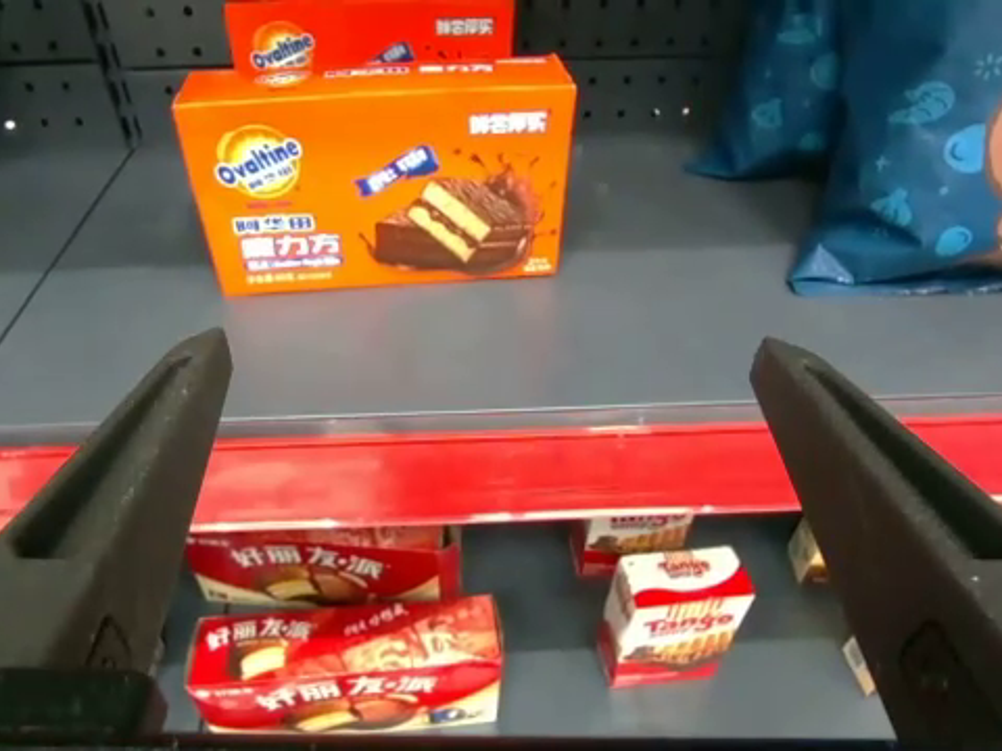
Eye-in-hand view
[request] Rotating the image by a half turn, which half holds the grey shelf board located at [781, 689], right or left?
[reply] left
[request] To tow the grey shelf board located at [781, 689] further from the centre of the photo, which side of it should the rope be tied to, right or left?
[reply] right
